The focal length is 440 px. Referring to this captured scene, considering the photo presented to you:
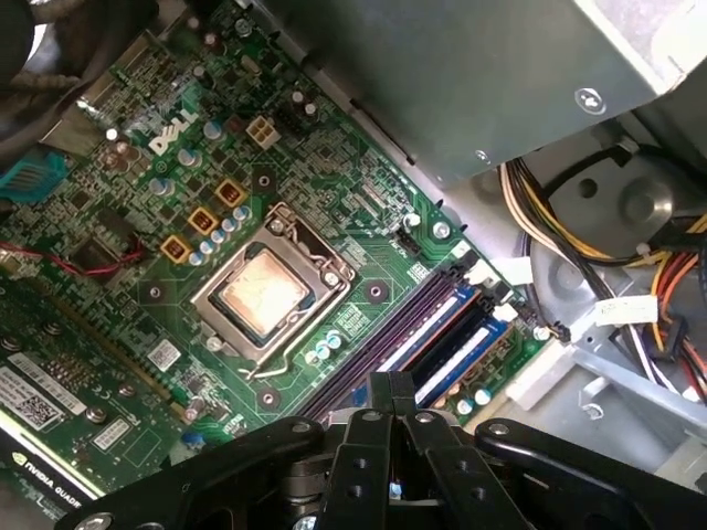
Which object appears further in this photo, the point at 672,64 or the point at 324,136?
the point at 324,136

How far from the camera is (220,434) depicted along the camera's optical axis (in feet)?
0.708

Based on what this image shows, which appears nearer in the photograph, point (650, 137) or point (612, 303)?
point (612, 303)

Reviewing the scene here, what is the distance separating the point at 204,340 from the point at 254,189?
7.7 cm

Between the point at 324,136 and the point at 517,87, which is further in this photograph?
the point at 324,136

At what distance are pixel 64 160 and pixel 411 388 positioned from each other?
0.186 m

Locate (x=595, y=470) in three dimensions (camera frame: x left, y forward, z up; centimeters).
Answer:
(-5.1, 9.0, -4.2)

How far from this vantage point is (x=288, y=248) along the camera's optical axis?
20.6 cm

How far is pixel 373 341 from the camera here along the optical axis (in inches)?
8.23

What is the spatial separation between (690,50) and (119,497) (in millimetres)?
124

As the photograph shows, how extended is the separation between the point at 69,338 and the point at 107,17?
0.129 metres

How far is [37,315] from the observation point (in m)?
0.183

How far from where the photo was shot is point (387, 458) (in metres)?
0.093

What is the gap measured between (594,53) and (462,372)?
14.2 centimetres

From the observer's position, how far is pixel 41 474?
143 mm

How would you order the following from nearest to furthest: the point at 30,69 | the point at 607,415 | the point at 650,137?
the point at 30,69 < the point at 650,137 < the point at 607,415

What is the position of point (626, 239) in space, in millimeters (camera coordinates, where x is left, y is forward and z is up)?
(-143, 227, 16)

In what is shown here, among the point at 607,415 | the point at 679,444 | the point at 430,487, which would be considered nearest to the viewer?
the point at 430,487

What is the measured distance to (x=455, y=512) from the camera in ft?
0.241

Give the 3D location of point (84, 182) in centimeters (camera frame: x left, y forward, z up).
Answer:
(12.7, 20.4, 4.1)

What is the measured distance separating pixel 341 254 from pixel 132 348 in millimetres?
112

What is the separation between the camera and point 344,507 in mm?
76

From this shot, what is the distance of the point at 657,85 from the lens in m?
0.069
